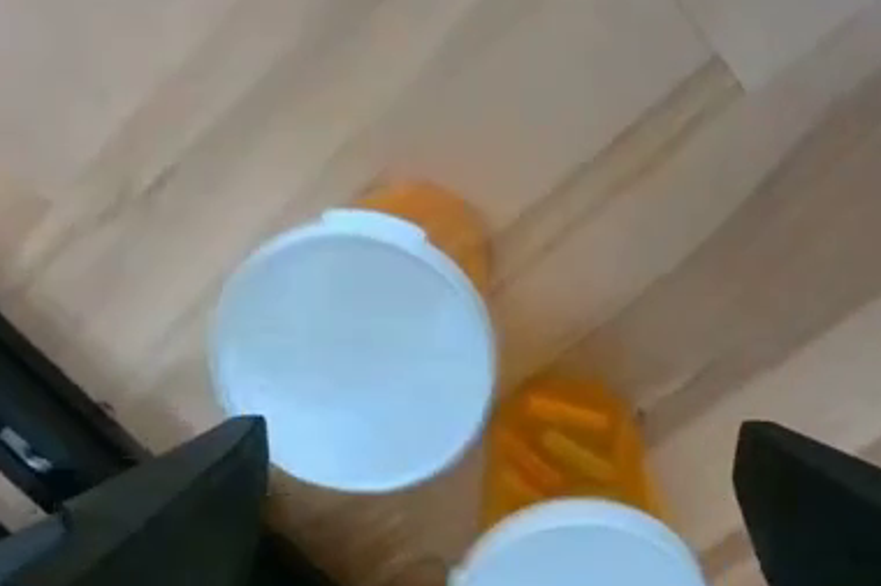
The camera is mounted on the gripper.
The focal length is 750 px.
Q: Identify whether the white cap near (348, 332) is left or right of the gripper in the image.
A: left
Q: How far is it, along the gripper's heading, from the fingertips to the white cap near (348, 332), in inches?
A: 1
